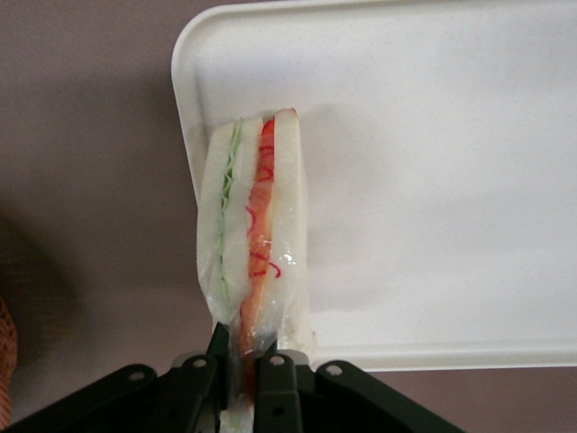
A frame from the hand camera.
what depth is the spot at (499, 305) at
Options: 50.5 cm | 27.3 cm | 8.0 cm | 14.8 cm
27.3 cm

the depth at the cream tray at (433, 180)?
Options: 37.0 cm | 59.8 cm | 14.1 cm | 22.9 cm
22.9 cm

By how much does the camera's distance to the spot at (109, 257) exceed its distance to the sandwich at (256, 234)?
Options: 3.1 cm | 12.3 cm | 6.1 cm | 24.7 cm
12.3 cm

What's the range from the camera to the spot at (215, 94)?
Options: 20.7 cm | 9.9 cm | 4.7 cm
20.7 cm

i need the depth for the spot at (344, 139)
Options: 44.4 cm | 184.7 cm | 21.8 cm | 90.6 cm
21.8 cm

